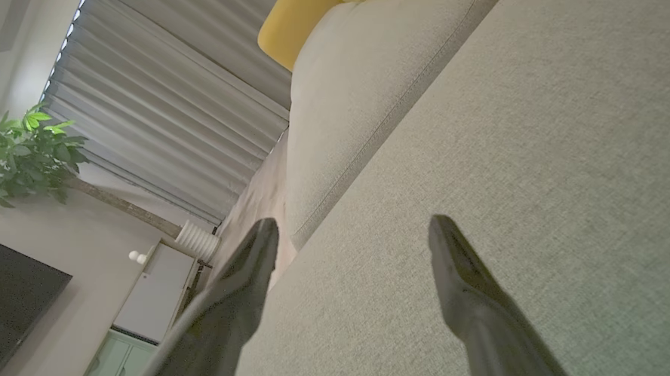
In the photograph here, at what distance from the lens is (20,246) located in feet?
8.735

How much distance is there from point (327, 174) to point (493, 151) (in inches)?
17.00

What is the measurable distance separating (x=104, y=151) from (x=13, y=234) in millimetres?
1273

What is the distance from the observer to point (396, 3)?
0.866 metres

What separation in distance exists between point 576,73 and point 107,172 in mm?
4356

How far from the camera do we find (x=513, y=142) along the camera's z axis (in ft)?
0.759

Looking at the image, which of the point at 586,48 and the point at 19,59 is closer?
the point at 586,48

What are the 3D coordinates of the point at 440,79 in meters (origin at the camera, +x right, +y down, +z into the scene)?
(0.115, -0.118, 0.405)

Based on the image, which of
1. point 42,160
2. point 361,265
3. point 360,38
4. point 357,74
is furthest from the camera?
point 42,160

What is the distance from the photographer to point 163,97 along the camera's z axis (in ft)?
11.767

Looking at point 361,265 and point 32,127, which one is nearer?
point 361,265

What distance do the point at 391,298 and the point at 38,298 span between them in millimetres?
2937

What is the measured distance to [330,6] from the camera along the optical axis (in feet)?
8.386

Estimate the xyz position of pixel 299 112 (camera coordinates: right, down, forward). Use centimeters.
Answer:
(-10.8, -23.3, 116.6)

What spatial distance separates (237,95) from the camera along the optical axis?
141.74 inches

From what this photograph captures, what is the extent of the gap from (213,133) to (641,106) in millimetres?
3865

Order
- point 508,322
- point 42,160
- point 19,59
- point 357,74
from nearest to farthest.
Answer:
point 508,322 < point 357,74 < point 42,160 < point 19,59

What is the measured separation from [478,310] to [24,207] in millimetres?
3753

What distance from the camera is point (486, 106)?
0.279 m

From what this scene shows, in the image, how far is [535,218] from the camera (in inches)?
7.37

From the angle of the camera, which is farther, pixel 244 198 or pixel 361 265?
pixel 244 198

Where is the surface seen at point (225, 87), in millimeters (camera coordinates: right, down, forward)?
(-1022, -942, 3566)

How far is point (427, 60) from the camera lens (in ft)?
1.913
